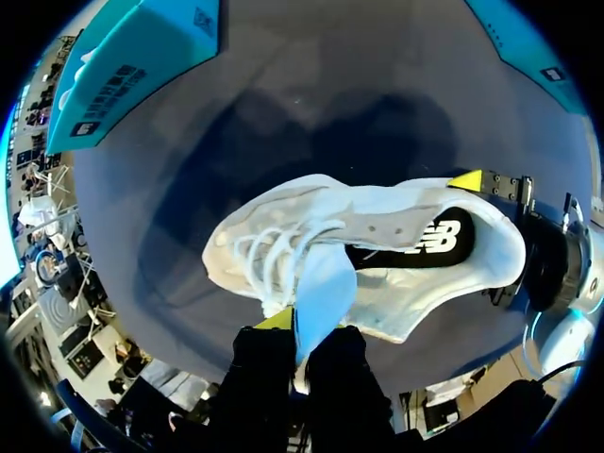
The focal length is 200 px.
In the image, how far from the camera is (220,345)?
311mm

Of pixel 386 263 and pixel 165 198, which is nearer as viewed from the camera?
pixel 386 263

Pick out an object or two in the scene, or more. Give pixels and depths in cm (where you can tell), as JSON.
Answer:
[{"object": "shoe", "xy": [377, 227], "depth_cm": 10.3}, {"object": "white tongue", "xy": [322, 283]}]

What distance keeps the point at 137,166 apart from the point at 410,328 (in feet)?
1.262

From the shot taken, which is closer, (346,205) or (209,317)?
(346,205)

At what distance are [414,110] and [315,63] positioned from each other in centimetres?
11.2

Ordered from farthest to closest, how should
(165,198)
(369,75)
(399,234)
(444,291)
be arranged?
(165,198) → (369,75) → (444,291) → (399,234)

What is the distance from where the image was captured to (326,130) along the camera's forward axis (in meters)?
0.176

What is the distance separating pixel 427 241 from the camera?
154 mm

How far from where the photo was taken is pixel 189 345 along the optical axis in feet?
1.113

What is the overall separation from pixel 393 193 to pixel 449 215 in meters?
0.080

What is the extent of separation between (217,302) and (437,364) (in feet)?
1.389

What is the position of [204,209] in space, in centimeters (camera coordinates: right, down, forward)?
(-11.7, -2.7, 22.4)

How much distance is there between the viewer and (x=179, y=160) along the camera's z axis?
0.208 m

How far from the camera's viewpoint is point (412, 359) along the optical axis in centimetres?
25.4

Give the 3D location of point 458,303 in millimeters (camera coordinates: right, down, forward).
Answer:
(230, 105, 209)

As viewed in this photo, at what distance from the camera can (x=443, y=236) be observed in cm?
14.9

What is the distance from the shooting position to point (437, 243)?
152 mm
